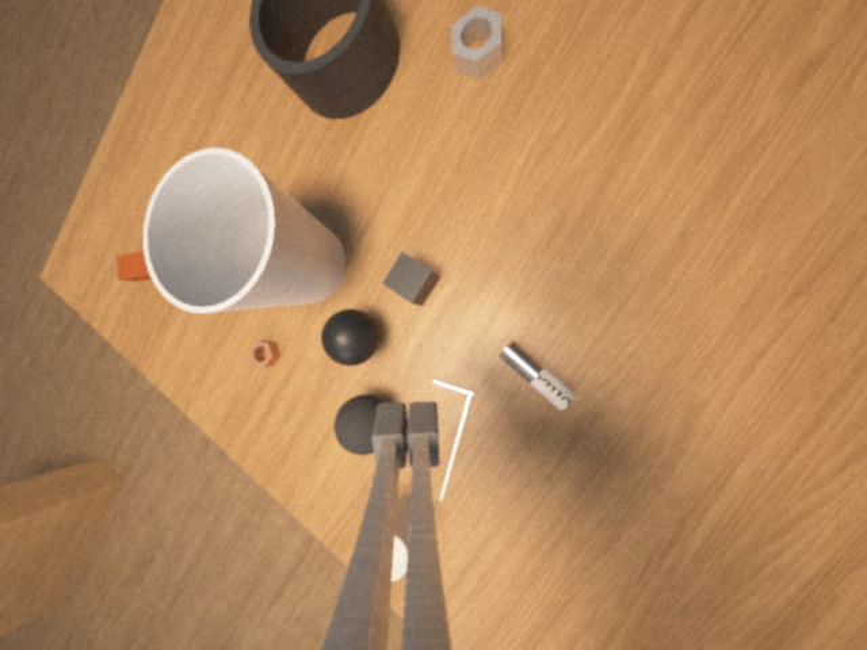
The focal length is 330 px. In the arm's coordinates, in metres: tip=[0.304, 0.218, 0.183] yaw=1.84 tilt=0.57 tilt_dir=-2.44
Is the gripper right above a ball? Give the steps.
Ball: pixel (356, 424)
Going straight down, the gripper lands at: (465, 376)
Offset right in the picture ≈ -0.063 m
Offset up in the picture ≈ -0.025 m
Picture right, in the arm's axes = (cos(yaw), sin(yaw)) = (cos(1.84), sin(1.84)) = (-0.266, 0.964)
Picture up, in the arm's axes = (-sin(yaw), cos(yaw)) = (-0.964, -0.266)
Move = offset right × picture right + offset up × picture up = -0.063 × (-0.266, 0.964) + (-0.025) × (-0.964, -0.266) = (0.041, -0.054) m
New position = tip + move = (0.304, 0.218) + (0.041, -0.054) = (0.345, 0.164) m
Length of the move = √(0.041² + (-0.054)²) = 0.068 m
Lined up (within 0.02 m)? 0.068 ≥ 0.02, so no
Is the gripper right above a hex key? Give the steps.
Hex key: pixel (458, 434)
Going straight down, the gripper lands at: (465, 376)
Offset right in the picture ≈ -0.006 m
Offset up in the picture ≈ -0.039 m
Picture right, in the arm's axes = (cos(yaw), sin(yaw)) = (cos(1.84), sin(1.84)) = (-0.266, 0.964)
Picture up, in the arm's axes = (-sin(yaw), cos(yaw)) = (-0.964, -0.266)
Move = offset right × picture right + offset up × picture up = -0.006 × (-0.266, 0.964) + (-0.039) × (-0.964, -0.266) = (0.039, 0.005) m
New position = tip + move = (0.304, 0.218) + (0.039, 0.005) = (0.343, 0.223) m
Length of the move = √(0.039² + 0.005²) = 0.039 m
Lined up (within 0.02 m)? 0.039 ≥ 0.02, so no
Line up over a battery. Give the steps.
Battery: pixel (537, 375)
Going straight down, the gripper lands at: (465, 376)
Offset right in the picture ≈ 0.047 m
Offset up in the picture ≈ 0.002 m
Picture right, in the arm's axes = (cos(yaw), sin(yaw)) = (cos(1.84), sin(1.84)) = (-0.266, 0.964)
Picture up, in the arm's axes = (-sin(yaw), cos(yaw)) = (-0.964, -0.266)
Move = offset right × picture right + offset up × picture up = 0.047 × (-0.266, 0.964) + 0.002 × (-0.964, -0.266) = (-0.014, 0.045) m
New position = tip + move = (0.304, 0.218) + (-0.014, 0.045) = (0.290, 0.263) m
Length of the move = √((-0.014)² + 0.045²) = 0.047 m
Already lined up (within 0.02 m)? 0.047 ≥ 0.02, so no
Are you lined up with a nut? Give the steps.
Nut: pixel (259, 354)
Going straight down, the gripper lands at: (465, 376)
Offset right in the picture ≈ -0.167 m
Offset up in the picture ≈ 0.019 m
Picture right, in the arm's axes = (cos(yaw), sin(yaw)) = (cos(1.84), sin(1.84)) = (-0.266, 0.964)
Picture up, in the arm's axes = (-sin(yaw), cos(yaw)) = (-0.964, -0.266)
Move = offset right × picture right + offset up × picture up = -0.167 × (-0.266, 0.964) + 0.019 × (-0.964, -0.266) = (0.026, -0.166) m
New position = tip + move = (0.304, 0.218) + (0.026, -0.166) = (0.330, 0.052) m
Length of the move = √(0.026² + (-0.166)²) = 0.168 m
Lined up (within 0.02 m)? 0.168 ≥ 0.02, so no
